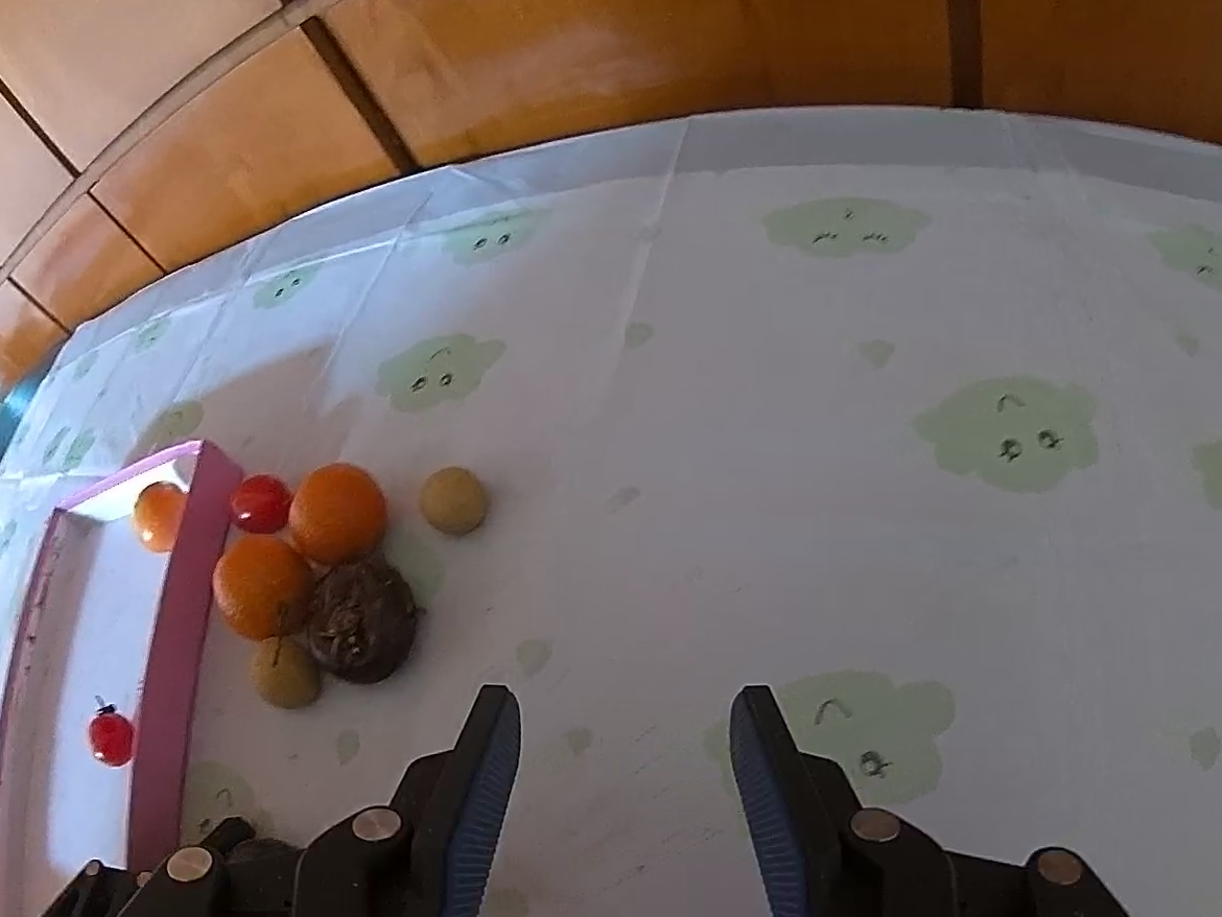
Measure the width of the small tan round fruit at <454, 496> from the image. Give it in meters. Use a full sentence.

The small tan round fruit at <454, 496> has a width of 0.025 m.

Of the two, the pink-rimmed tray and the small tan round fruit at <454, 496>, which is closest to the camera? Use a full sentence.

Out of the pink-rimmed tray and the small tan round fruit at <454, 496>, closest to the camera is the small tan round fruit.

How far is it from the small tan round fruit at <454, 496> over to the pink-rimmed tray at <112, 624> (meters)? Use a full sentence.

The distance separating the small tan round fruit at <454, 496> and the pink-rimmed tray at <112, 624> is roughly 0.240 m.

